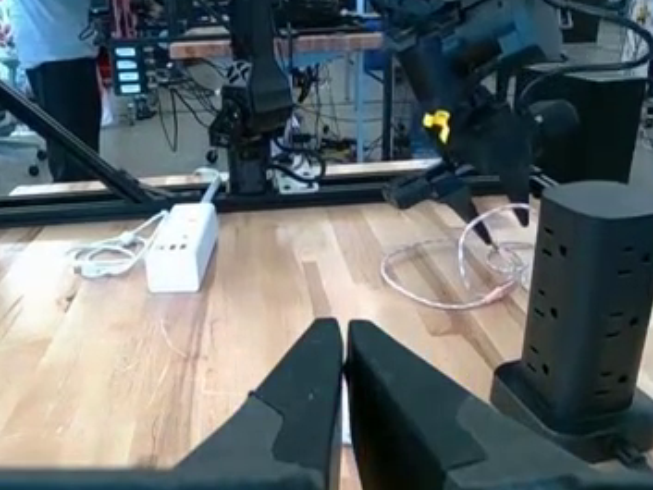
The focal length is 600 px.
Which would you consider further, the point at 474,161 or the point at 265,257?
the point at 265,257

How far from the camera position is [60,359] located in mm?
454

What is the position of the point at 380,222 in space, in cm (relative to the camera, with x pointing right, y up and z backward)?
(6.1, 2.6, -70.2)

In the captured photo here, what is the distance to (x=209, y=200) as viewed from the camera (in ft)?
2.394

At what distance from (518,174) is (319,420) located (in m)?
0.513

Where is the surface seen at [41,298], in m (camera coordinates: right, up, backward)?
(-0.268, -0.050, -0.547)

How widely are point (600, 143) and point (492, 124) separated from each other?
226.0cm

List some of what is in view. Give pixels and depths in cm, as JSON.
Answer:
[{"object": "black tower outlet", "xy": [589, 313], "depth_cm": 31.3}]

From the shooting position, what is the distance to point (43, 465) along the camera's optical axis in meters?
0.350

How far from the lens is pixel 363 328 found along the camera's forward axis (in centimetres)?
10.1

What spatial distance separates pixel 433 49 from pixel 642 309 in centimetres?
30.4

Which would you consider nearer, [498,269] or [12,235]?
[498,269]

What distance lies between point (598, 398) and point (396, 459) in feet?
0.999

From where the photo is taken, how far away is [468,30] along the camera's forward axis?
510 mm

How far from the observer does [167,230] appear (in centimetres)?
59.1

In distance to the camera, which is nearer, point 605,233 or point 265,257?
point 605,233

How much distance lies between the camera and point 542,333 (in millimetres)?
349

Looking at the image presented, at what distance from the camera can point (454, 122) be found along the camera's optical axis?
54.4 centimetres
